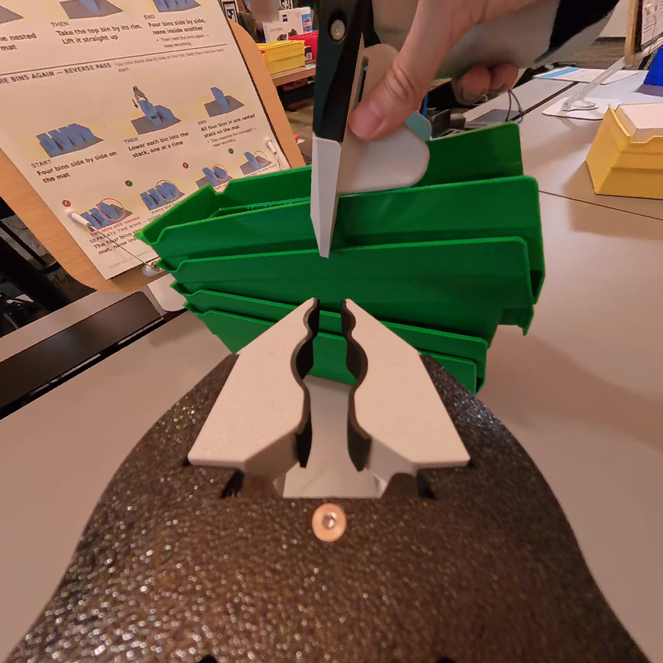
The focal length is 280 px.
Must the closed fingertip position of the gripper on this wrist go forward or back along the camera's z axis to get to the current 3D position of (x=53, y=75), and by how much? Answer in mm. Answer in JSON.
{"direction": "forward", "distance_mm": 119}

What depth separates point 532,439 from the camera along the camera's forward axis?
266mm

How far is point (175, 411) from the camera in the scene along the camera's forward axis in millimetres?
75

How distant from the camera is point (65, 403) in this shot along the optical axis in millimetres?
346

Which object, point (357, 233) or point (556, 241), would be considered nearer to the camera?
point (357, 233)

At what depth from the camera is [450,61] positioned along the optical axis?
14.0 cm

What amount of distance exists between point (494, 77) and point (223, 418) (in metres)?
0.200

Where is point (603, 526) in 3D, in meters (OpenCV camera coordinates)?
(0.215, 0.154, 0.220)

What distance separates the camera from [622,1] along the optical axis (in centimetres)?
393.1

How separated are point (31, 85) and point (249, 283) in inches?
11.66

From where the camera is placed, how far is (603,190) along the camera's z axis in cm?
53.8

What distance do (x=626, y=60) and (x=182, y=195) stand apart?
111.6 cm

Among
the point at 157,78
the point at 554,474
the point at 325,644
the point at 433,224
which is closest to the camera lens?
the point at 325,644

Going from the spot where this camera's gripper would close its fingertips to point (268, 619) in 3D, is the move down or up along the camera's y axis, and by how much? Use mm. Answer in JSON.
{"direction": "down", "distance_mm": 55}

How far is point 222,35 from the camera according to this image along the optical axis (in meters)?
0.345

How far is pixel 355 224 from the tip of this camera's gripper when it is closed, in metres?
0.054

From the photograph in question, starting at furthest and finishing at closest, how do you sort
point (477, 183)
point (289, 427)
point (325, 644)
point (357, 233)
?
point (357, 233) > point (477, 183) > point (289, 427) > point (325, 644)

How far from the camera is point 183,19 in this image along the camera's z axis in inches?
12.67

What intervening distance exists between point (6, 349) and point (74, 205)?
0.292m

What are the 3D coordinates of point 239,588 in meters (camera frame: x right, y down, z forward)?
(-0.014, 0.039, 0.043)

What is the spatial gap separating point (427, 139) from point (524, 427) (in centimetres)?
27.3

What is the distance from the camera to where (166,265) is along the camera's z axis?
25.1 cm

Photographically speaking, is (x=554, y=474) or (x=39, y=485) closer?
(x=554, y=474)

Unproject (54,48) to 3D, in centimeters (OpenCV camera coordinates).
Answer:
(-26.9, -27.5, 27.0)

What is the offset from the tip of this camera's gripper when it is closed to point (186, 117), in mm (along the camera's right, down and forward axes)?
(-176, -246, 185)

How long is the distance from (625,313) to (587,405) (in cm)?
16.4

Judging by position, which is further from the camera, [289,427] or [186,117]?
[186,117]
